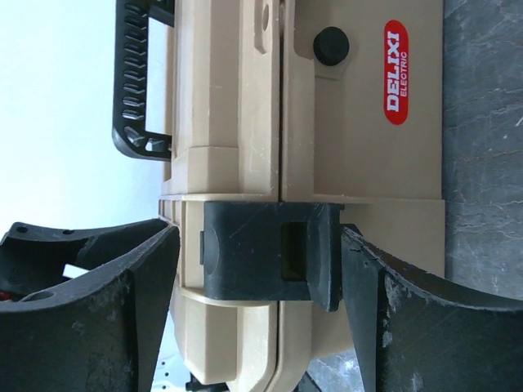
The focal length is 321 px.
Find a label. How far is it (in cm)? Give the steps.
Pixel: (396, 73)
Edge pixels: (395, 20), (395, 124)
Apparent size = 124 - 20 = 104 px
Physical size ≈ 7.9 cm
Depth = focal length * physical size / apparent size = 321 * 7.9 / 104 = 24.4 cm
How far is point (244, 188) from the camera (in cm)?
18.3
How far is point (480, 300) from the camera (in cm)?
6.7
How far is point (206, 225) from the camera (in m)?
0.168
